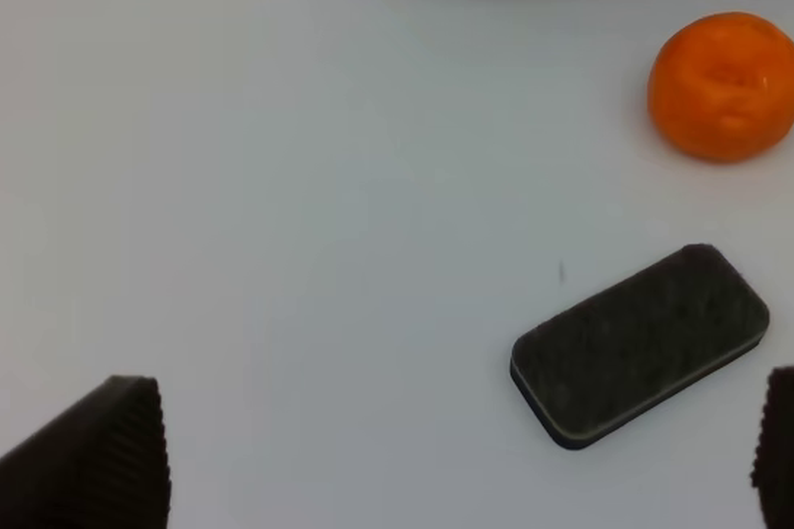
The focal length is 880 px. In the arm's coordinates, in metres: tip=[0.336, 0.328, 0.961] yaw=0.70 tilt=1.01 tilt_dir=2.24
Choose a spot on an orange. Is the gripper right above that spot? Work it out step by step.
Orange: at (727, 82)
Spot straight below the gripper: below the picture
Gap right in the picture ≈ 0.148 m
Gap up in the picture ≈ 0.233 m
Picture right, in the arm's axes = (cos(yaw), sin(yaw)) = (cos(0.70), sin(0.70)) = (0.765, 0.644)
Picture up, in the arm's axes = (-sin(yaw), cos(yaw)) = (-0.644, 0.765)
Move = gap right * picture right + gap up * picture up = 0.148 * (0.765, 0.644) + 0.233 * (-0.644, 0.765) = (-0.037, 0.274) m
Target = tip + move = (0.336, 0.328) + (-0.037, 0.274) = (0.299, 0.602) m
Distance to move = sqrt((-0.037)^2 + 0.274^2) = 0.276 m
Lined up (within 0.02 m)? 0.276 >= 0.02, so no
